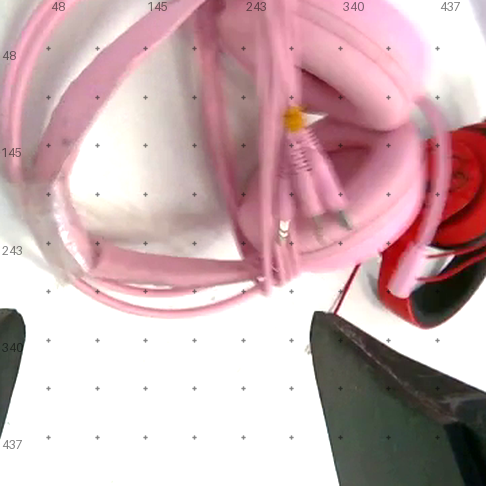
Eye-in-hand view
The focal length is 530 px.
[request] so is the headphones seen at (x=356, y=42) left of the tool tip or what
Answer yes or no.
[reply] No
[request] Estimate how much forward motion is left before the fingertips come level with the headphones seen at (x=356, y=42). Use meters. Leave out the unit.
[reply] 0.139
